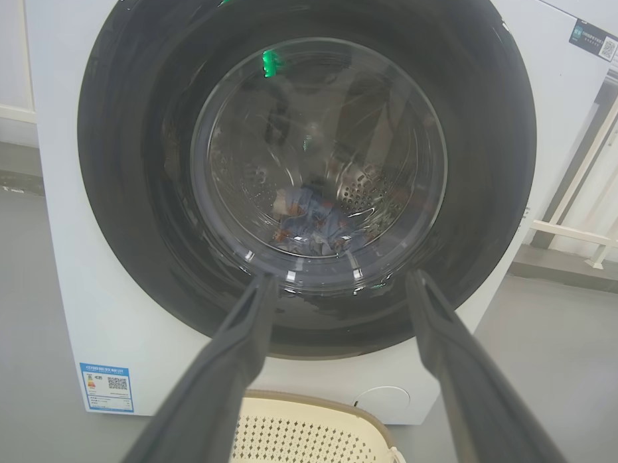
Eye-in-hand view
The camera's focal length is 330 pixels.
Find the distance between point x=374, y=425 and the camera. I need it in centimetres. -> 46.7 centimetres
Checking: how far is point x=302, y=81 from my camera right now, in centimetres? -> 35.4 centimetres
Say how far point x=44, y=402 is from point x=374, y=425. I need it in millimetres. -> 541 millimetres
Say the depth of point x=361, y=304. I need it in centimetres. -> 42.8 centimetres
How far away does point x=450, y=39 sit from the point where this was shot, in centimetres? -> 28.4 centimetres
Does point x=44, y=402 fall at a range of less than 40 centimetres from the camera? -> no
